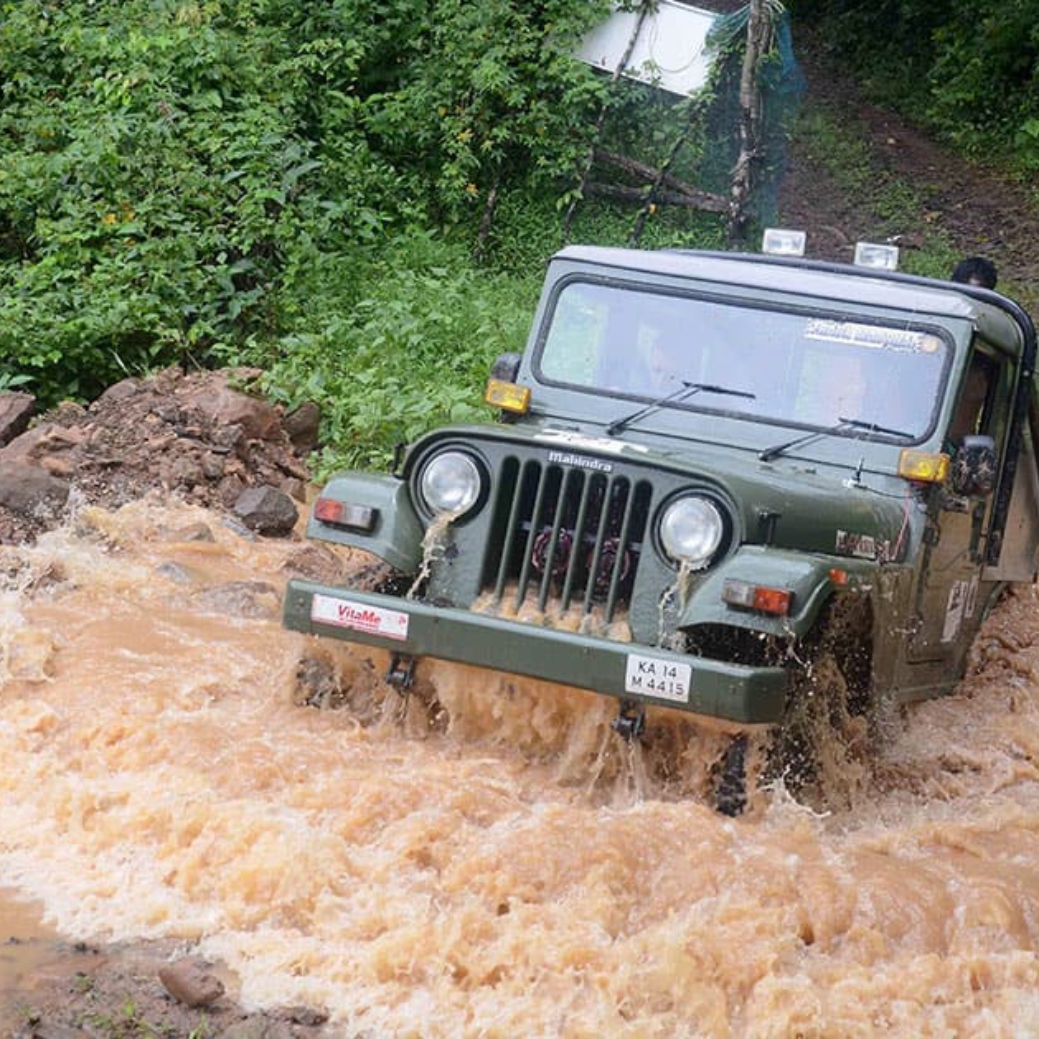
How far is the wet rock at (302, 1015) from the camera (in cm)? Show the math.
Edges: (277, 1012), (328, 1020)
Real span ≈ 13.2 cm
Span in pixels = √((328 − 277)² + (1020 − 1012)²) = 52 px
Focal length ≈ 1730 px
Distance from the camera = focal length × real span / span in pixels = 1730 × 13.2 / 52 = 439.2 cm
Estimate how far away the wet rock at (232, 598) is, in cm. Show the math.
Edges: (194, 594), (280, 602)
Real span ≈ 37.8 cm
Span in pixels = √((280 − 194)² + (602 − 594)²) = 86 px
Distance from the camera = focal length × real span / span in pixels = 1730 × 37.8 / 86 = 760.4 cm
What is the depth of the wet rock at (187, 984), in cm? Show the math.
Edges: (160, 966), (218, 1001)
Real span ≈ 17.0 cm
Span in pixels = √((218 − 160)² + (1001 − 966)²) = 68 px
Distance from the camera = focal length × real span / span in pixels = 1730 × 17.0 / 68 = 432.5 cm
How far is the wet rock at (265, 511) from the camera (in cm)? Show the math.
Edges: (231, 511), (298, 511)
Real span ≈ 34.0 cm
Span in pixels = 298 − 231 = 67 px
Distance from the camera = focal length × real span / span in pixels = 1730 × 34.0 / 67 = 877.9 cm
